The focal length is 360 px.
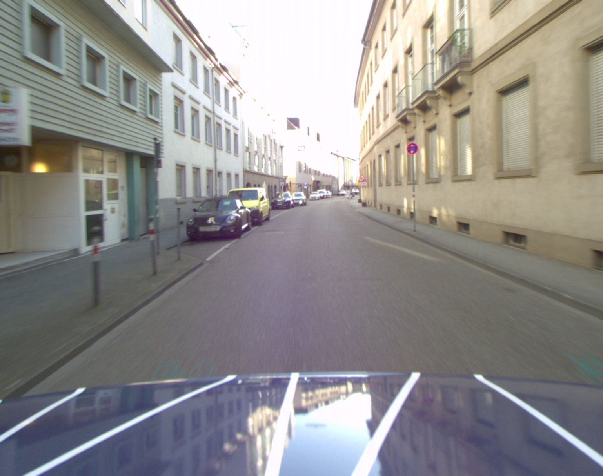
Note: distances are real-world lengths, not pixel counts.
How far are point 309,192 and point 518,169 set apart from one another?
65492mm

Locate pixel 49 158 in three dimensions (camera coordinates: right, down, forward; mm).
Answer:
(-6425, -2048, 8791)

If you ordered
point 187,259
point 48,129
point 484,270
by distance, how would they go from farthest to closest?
point 187,259 → point 484,270 → point 48,129

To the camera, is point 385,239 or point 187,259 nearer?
point 187,259

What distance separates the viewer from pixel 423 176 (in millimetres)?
14878

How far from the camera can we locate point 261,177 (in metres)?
35.5

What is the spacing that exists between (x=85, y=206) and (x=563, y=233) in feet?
37.5

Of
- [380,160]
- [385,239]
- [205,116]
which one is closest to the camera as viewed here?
[385,239]

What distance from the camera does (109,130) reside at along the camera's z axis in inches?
382

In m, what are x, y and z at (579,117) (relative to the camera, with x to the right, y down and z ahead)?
(4.85, -2.12, 6.10)

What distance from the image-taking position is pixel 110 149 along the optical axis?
9830 mm

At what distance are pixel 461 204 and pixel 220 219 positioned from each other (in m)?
7.78

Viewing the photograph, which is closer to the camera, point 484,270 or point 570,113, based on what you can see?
point 570,113

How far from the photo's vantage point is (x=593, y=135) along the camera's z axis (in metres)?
6.06

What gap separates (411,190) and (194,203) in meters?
10.8

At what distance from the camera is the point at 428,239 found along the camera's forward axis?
1450 cm

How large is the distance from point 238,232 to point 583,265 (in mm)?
9157

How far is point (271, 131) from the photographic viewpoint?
41.2m

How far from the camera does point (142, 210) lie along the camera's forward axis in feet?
43.4

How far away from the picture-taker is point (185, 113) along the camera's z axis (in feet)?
54.1

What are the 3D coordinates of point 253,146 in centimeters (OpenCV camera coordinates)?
(-450, -854, 3204)

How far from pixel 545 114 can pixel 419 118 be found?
6954 mm

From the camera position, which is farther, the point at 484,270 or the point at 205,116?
the point at 205,116
